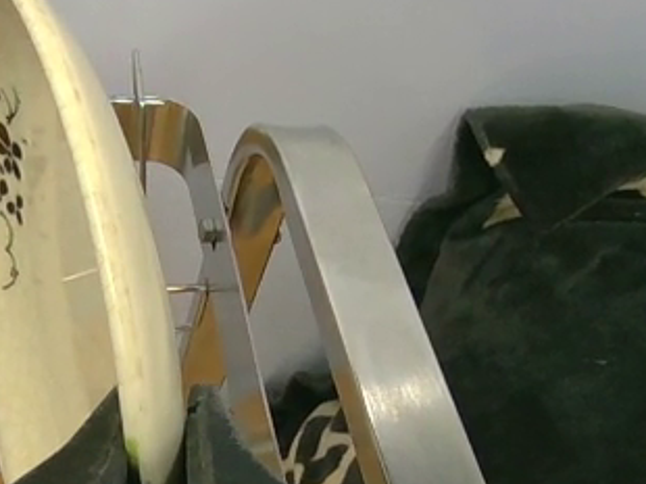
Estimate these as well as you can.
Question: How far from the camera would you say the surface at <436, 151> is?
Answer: 443 millimeters

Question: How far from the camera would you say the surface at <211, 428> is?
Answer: 115 millimeters

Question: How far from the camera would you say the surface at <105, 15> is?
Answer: 364 millimeters

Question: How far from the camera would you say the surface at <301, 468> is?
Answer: 524 millimeters

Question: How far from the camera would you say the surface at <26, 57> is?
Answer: 172 millimeters

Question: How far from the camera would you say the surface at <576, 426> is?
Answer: 385 millimeters

